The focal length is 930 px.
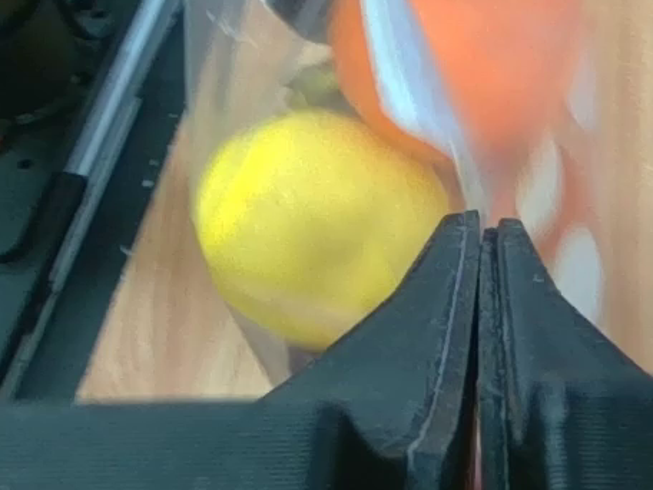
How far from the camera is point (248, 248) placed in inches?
10.10

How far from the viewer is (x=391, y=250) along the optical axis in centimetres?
24.2

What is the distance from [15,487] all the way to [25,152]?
470 mm

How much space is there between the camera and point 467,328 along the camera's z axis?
0.10 meters

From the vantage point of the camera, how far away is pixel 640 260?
407 millimetres

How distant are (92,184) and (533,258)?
39.2cm

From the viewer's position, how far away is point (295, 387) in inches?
3.46

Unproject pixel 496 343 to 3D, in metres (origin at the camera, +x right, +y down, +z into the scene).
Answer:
(0.018, 0.010, 0.095)

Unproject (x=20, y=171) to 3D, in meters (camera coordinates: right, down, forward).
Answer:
(-0.146, -0.037, 0.476)

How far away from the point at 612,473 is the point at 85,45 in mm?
504

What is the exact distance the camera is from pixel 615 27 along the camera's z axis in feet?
1.57

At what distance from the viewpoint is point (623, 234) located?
41.5 cm

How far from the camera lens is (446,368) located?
0.09m

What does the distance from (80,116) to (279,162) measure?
269mm

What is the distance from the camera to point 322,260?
0.25 metres

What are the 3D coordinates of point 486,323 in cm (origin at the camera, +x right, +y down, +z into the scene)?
(1.8, 0.9, 10.2)

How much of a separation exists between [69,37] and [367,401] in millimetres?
442

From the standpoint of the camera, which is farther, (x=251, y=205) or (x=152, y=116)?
(x=152, y=116)
